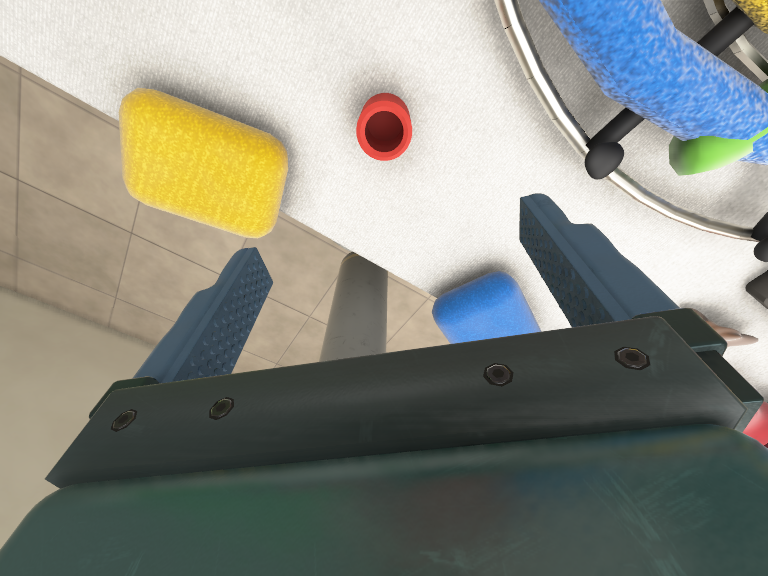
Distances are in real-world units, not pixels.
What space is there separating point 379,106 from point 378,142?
0.05 m

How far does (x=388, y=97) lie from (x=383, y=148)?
0.146 feet

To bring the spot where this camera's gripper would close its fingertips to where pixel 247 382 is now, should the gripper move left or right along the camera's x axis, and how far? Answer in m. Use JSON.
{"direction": "left", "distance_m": 0.028}

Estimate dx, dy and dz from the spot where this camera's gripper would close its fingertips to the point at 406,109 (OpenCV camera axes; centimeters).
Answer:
(2.0, -14.9, 18.1)

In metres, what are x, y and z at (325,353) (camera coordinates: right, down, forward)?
(-0.096, 0.107, 0.575)

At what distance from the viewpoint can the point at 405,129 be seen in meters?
0.32

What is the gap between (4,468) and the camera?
1.10m

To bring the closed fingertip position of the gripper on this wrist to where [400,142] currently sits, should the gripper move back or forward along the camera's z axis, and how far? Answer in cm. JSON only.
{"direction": "forward", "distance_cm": 18.0}

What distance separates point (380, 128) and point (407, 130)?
0.171ft

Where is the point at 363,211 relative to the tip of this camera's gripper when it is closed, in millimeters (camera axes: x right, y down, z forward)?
(-26, -73, 273)

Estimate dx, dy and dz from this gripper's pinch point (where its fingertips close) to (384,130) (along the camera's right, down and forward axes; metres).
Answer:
(0.000, -0.143, 0.211)

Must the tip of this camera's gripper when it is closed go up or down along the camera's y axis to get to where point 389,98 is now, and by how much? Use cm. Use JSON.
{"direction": "up", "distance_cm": 15.5}

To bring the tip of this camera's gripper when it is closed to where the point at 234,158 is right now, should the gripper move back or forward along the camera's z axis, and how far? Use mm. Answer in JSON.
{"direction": "forward", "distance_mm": 186}

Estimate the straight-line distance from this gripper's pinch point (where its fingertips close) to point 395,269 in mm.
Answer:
322

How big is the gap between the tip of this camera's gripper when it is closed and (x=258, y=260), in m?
0.06

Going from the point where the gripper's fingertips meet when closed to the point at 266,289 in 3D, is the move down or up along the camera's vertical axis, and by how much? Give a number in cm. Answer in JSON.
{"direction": "down", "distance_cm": 2.0}

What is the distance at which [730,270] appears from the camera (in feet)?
1.52

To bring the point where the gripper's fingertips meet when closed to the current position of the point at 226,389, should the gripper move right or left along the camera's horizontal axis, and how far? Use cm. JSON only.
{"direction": "left", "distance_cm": 3.2}

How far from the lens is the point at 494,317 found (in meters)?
0.45

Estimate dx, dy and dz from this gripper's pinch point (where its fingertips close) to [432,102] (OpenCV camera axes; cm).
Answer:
(4.8, -16.7, 20.2)
